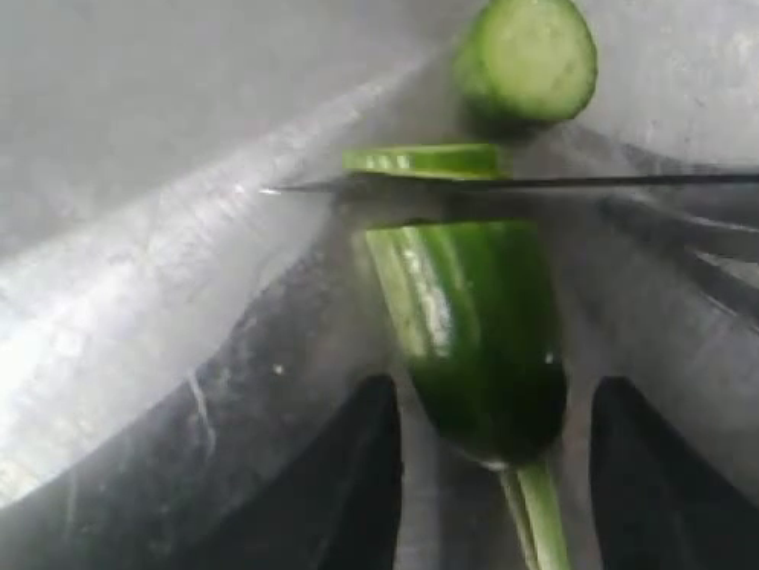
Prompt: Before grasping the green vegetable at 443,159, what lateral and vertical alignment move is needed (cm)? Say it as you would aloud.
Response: left by one centimetre, up by four centimetres

